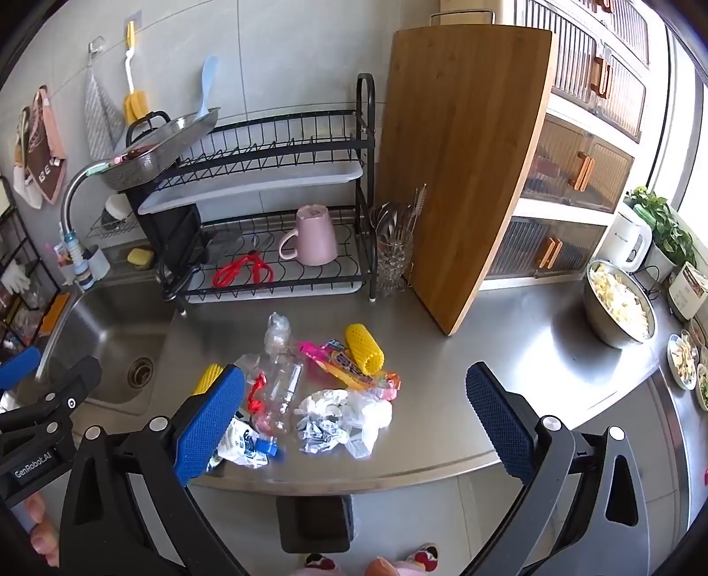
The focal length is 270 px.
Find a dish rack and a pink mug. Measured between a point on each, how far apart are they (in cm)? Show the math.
Dish rack: at (301, 146), depth ≈ 29.9 cm
Pink mug: at (315, 248), depth ≈ 51.7 cm
Gap across the image ≈ 9.7 cm
Depth gap = 51.7 - 29.9 = 21.8 cm
Distance = √(gap across the image² + depth gap²) = √(9.7² + 21.8²) = 23.9 cm
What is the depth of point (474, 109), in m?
0.275
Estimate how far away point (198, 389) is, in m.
0.359
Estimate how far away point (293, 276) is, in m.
0.517
